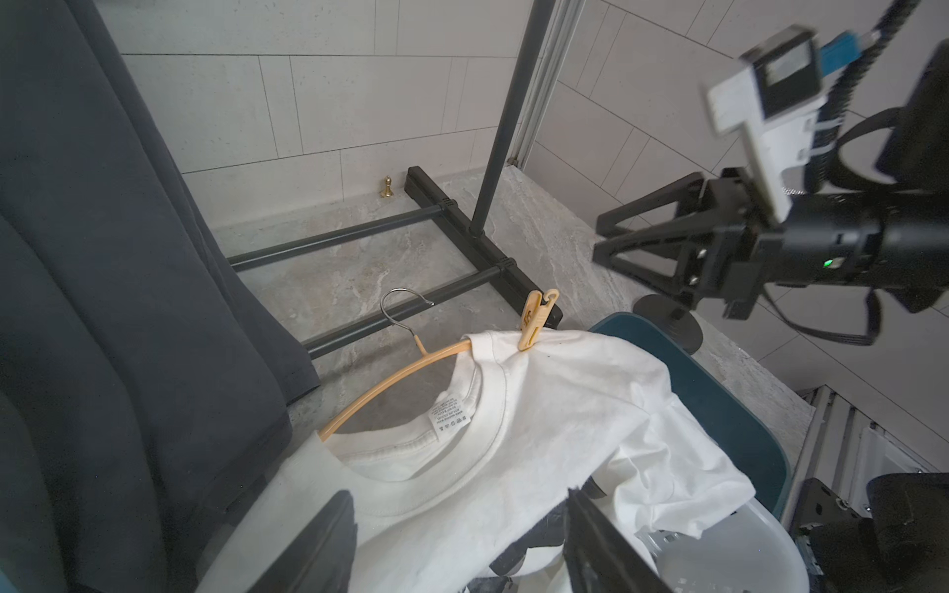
Question: which object is closer to the fingertips, the metal hook near (400, 324) or the white t-shirt near (548, 406)? just the name please.
Answer: the white t-shirt

Question: is the robot hand on the right or left of the yellow clothespin near (539, 310) in this shot?
Answer: left

Question: Judging by the image, which way, down or up, should the white t-shirt near (548, 406) go to reach the yellow clothespin near (539, 310)?
Answer: up

